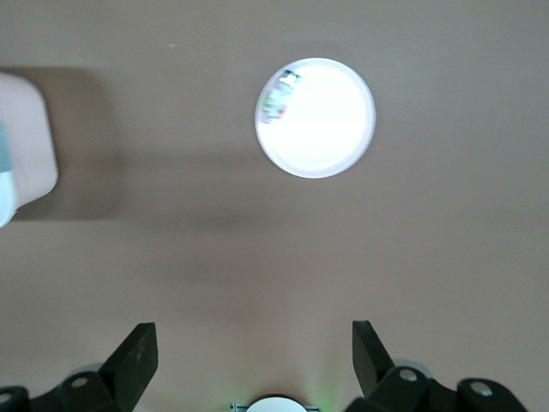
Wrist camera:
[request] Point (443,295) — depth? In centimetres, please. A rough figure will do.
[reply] 61cm.
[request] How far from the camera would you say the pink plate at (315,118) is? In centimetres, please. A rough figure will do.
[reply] 54cm.
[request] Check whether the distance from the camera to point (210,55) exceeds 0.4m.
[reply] Yes.
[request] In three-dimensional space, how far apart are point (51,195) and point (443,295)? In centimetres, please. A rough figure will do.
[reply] 74cm.
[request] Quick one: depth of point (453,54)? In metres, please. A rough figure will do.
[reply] 0.51m.
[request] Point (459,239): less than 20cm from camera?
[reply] No.
